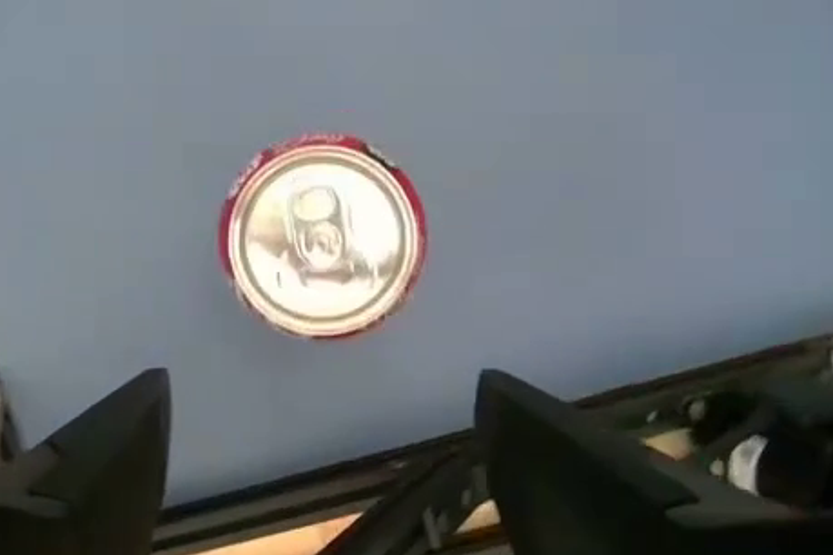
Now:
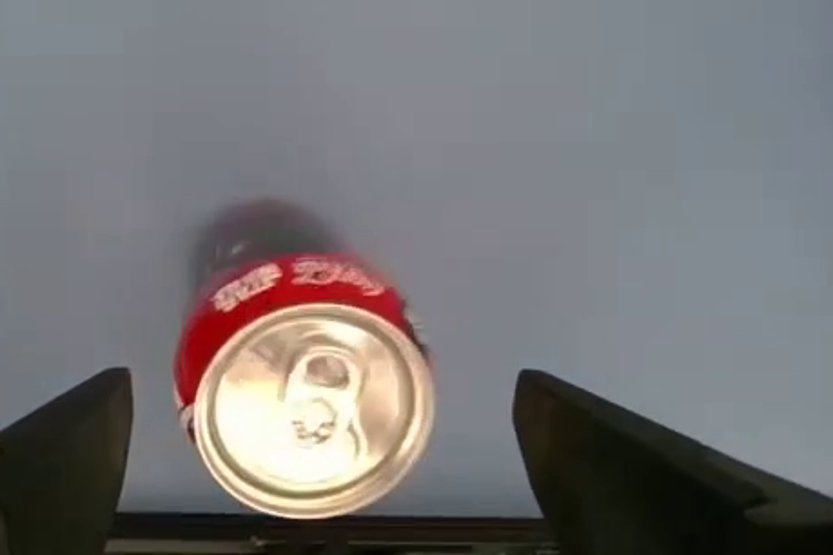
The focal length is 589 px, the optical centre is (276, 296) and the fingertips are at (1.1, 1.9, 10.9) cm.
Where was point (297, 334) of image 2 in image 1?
[287, 188]
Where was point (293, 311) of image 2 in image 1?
[276, 172]
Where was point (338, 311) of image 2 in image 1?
[309, 158]
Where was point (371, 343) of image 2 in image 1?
[342, 173]
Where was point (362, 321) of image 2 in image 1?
[328, 159]
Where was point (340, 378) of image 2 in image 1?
[330, 207]
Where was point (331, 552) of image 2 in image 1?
[464, 453]
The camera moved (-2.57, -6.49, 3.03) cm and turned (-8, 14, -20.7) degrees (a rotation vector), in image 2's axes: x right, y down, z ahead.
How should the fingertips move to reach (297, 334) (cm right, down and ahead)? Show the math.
Same point in image 1: (287, 188)
Lens distortion: small
Without the rotation = (287, 188) rotated by (8, -14, 20.7) degrees = (197, 84)
Shift in y = 84 - 334 = -250 px
Pixels from centre = 84 - 296 = -212 px
Depth = (focal length × move down - pixels from centre × move ahead) / shift = (589 × (-6.49) - (-212) × 3.03) / (-250) = (-3822.61 - (-642.36)) / (-250) = -3180.25 / (-250) = 12.7 cm
Right of the camera = (x - centre x) × depth / focal length = (297 - 276) × 12.7 / 589 = 0.5 cm
Down from the camera = (y - centre y) × depth / focal length = (334 - 296) × 12.7 / 589 = 0.8 cm
Offset = (right, down, depth) - fingertips = (0.5, 0.8, 12.7) - (1.1, 1.9, 10.9) = (-0.6, -1.1, 1.8) cm
Between the fingers? no
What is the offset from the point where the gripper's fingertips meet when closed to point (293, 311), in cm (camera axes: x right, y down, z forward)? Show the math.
Same point in image 1: (276, 172)
Lens distortion: small
Without the rotation = (276, 172) rotated by (8, -14, 20.7) degrees = (192, 63)
Shift in y = 63 - 311 = -248 px
Pixels from centre = 63 - 296 = -233 px
Depth = (focal length × move down - pixels from centre × move ahead) / shift = (589 × (-6.49) - (-233) × 3.03) / (-248) = (-3822.61 - (-705.99)) / (-248) = -3116.62 / (-248) = 12.6 cm
Right of the camera = (x - centre x) × depth / focal length = (293 - 276) × 12.6 / 589 = 0.4 cm
Down from the camera = (y - centre y) × depth / focal length = (311 - 296) × 12.6 / 589 = 0.3 cm
Offset = (right, down, depth) - fingertips = (0.4, 0.3, 12.6) - (1.1, 1.9, 10.9) = (-0.7, -1.6, 1.7) cm
Between the fingers? no
